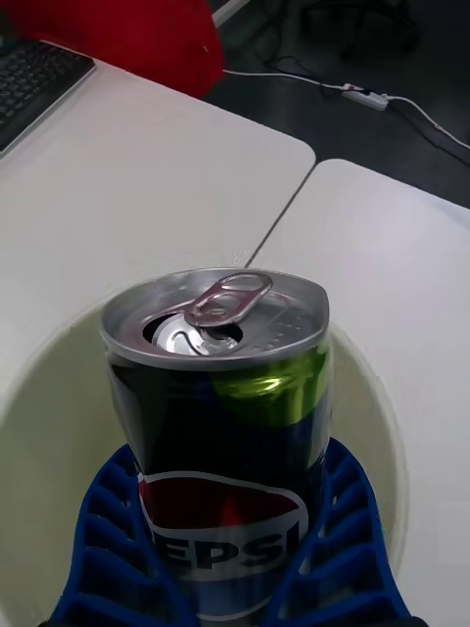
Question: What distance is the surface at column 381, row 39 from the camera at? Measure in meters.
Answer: 2.131 m

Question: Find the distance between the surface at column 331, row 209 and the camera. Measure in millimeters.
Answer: 550 mm

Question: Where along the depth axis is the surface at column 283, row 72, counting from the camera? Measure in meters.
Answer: 2.034 m

